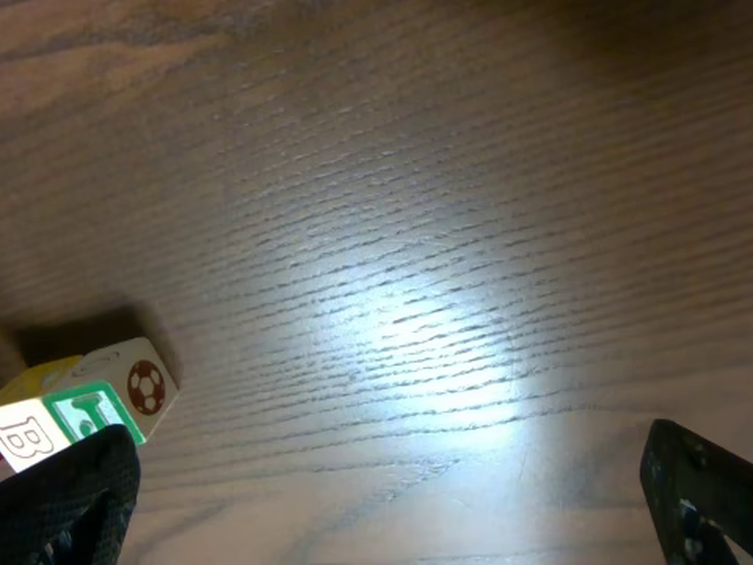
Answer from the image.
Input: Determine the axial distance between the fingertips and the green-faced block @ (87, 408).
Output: The approach depth from the fingertips to the green-faced block @ (87, 408) is about 70 millimeters.
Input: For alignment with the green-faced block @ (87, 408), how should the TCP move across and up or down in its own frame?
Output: The alignment correction needed for the green-faced block @ (87, 408) in the end effector's frame is 103 millimeters left and 43 millimeters down.
